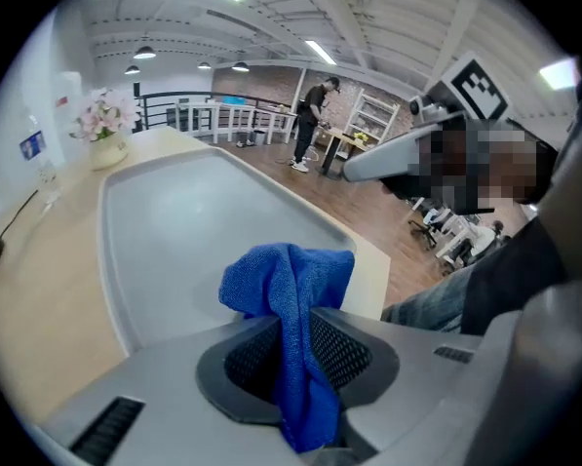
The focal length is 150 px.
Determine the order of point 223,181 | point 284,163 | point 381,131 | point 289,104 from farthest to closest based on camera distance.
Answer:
point 289,104
point 381,131
point 284,163
point 223,181

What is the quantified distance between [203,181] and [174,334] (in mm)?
237

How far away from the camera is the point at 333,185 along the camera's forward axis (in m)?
2.414

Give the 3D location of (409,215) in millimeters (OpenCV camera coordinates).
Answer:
(2564, -384, 2665)

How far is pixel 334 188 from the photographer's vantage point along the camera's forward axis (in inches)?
92.33

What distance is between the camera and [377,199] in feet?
8.647

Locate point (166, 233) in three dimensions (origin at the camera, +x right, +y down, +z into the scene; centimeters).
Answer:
(-14.9, 0.0, 14.5)

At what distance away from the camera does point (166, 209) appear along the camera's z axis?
0.556ft

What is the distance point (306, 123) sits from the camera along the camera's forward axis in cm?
195.3

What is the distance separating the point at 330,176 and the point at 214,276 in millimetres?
2886

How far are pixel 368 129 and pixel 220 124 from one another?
3.755m

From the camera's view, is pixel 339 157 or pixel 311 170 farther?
pixel 339 157

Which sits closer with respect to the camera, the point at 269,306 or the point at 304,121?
the point at 269,306

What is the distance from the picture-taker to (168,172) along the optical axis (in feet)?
0.747

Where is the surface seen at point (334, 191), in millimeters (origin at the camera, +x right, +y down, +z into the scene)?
(695, -662, 2248)

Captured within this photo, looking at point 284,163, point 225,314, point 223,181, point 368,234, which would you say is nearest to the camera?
point 225,314

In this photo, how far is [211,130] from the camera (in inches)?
107.73

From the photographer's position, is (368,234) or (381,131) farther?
(381,131)

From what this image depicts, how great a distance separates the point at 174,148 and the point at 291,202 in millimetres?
413

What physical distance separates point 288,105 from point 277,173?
11.889 ft

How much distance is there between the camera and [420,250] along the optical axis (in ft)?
6.170

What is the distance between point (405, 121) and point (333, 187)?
10.425ft

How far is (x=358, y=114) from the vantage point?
3.224 meters
